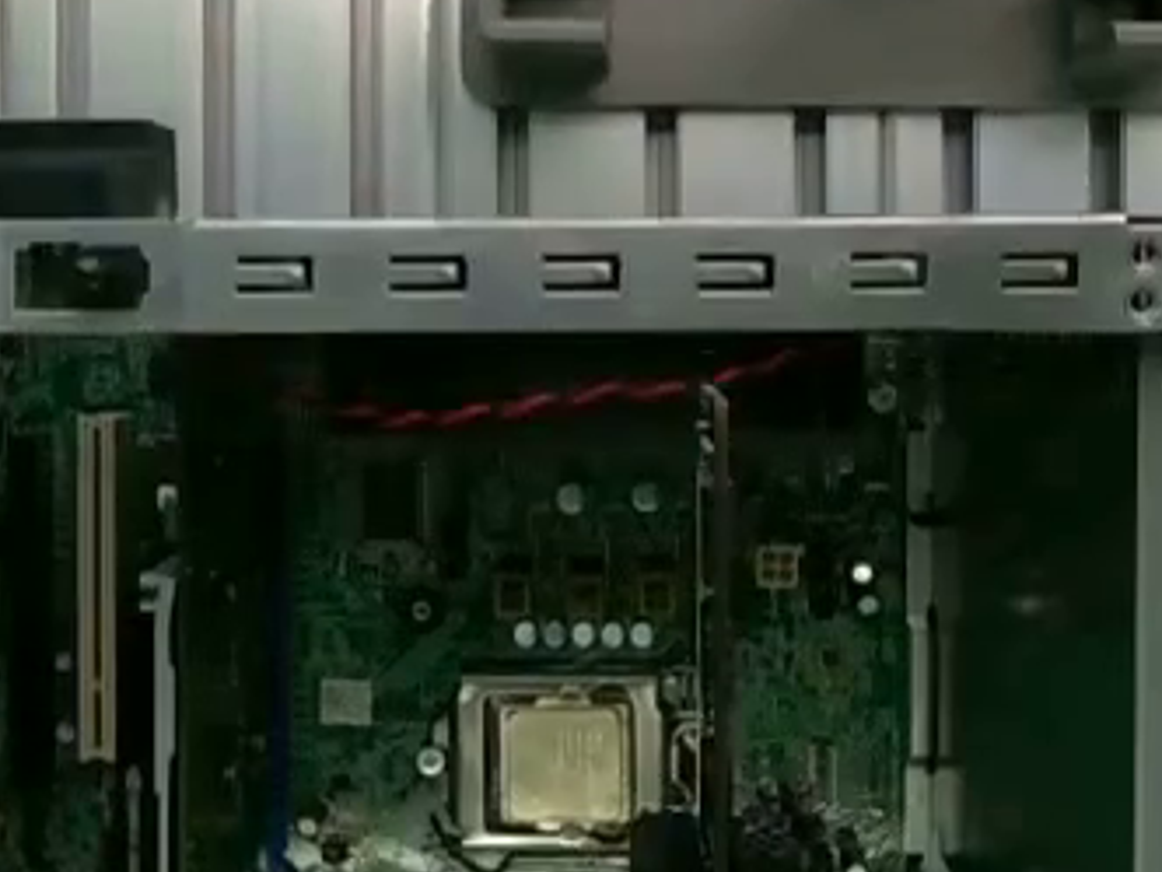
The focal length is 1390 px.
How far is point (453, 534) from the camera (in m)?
0.354
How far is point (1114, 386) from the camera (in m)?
0.224
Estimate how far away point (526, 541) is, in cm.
35.6
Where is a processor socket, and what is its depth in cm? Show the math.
Position in the image: (554, 754)
Edge pixels: (456, 763), (663, 763)
Apparent size = 663 - 456 = 207 px
Physical size ≈ 5.2 cm
Depth = focal length · physical size / apparent size = 1390 · 5.2 / 207 = 34.9 cm
